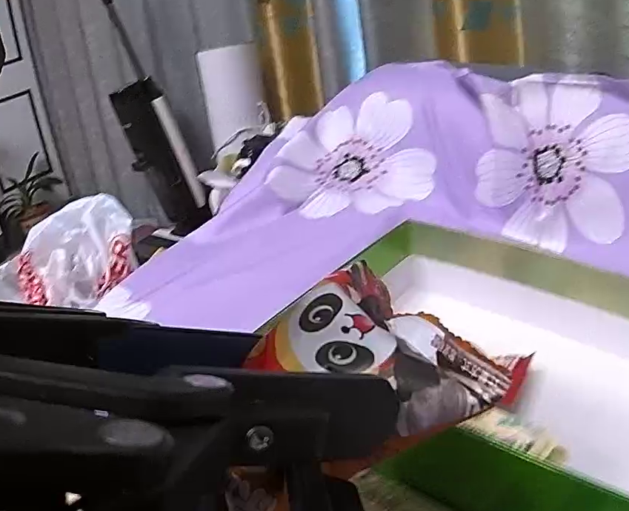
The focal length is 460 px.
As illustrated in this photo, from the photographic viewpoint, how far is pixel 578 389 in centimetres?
28.1

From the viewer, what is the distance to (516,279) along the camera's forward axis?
0.344 meters

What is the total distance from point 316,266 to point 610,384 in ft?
0.968

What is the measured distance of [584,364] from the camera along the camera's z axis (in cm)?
30.1

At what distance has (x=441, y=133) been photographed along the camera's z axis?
58.8 centimetres

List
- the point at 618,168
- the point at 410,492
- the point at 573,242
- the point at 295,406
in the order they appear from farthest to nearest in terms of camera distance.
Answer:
the point at 573,242
the point at 618,168
the point at 410,492
the point at 295,406

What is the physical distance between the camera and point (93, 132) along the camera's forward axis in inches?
72.71

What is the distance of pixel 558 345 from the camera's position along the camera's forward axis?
32.4 cm

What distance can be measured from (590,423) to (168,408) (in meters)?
0.299

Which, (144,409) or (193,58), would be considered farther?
(193,58)

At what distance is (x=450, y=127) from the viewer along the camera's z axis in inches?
22.74

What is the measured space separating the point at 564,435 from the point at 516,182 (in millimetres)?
351

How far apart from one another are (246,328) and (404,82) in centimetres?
45.5

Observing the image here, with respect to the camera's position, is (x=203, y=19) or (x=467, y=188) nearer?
(x=467, y=188)

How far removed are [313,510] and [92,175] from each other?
2248mm

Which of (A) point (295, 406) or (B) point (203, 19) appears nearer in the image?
(A) point (295, 406)

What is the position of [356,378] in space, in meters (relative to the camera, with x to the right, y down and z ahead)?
(0.009, 0.024, 0.088)

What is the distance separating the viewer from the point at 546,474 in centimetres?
15.9

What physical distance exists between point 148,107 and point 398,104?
2.935ft

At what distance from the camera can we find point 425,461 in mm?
207

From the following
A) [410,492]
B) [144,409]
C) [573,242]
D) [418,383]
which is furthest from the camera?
[573,242]

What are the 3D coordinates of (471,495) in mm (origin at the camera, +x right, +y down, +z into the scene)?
(82, 114, 194)

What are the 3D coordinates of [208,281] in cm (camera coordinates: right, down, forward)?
(-10.9, 2.6, 46.0)
